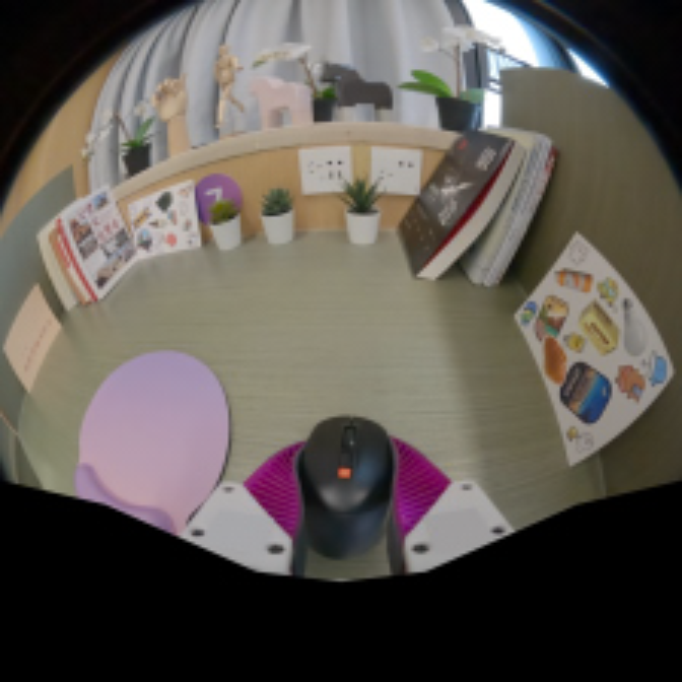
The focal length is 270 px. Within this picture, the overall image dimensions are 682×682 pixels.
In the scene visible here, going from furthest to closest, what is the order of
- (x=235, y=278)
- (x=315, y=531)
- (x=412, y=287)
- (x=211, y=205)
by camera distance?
(x=211, y=205) → (x=235, y=278) → (x=412, y=287) → (x=315, y=531)

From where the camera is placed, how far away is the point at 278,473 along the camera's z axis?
110mm

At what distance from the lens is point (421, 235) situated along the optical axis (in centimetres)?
37.1

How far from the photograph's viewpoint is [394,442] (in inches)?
5.34

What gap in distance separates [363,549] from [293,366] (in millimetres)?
181

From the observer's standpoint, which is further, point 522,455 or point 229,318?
point 229,318

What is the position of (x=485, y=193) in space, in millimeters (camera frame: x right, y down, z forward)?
(173, -177, 249)

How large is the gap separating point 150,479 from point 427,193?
53.6 cm

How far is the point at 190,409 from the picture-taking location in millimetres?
220

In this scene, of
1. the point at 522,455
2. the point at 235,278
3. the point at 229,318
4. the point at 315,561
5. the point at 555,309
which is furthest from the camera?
the point at 235,278

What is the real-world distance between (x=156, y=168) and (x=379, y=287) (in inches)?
20.80

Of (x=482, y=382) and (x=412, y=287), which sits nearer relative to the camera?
(x=482, y=382)

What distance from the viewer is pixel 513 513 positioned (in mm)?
143

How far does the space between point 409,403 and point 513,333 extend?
0.566ft

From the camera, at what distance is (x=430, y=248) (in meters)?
0.335

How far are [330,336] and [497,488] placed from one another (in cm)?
22.4

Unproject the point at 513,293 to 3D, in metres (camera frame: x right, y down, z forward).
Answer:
(0.257, -0.069, 0.335)

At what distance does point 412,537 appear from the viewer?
66mm

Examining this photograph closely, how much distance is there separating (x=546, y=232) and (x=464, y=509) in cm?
37.0

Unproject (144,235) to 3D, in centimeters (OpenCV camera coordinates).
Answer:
(-46.4, -24.5, 45.9)

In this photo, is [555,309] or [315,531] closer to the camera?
[315,531]

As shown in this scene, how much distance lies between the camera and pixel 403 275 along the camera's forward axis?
1.200 feet

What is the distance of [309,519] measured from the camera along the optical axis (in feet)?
0.359
